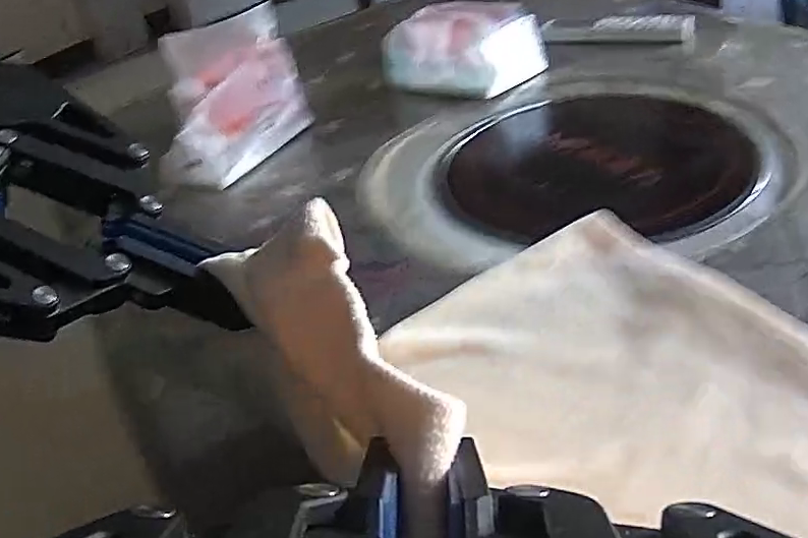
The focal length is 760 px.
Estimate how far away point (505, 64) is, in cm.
63.7
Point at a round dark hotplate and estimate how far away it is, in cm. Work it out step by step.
Location: (664, 163)
Edge pixels: (437, 173), (761, 161)
Size in pixels = √((761 - 437)² + (173 - 161)²) = 324 px
Actual size ≈ 23.3 cm
Distance from the camera = focal length · actual size / size in pixels = 760 · 23.3 / 324 = 54.7 cm
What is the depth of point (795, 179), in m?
0.447
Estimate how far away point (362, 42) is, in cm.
86.8
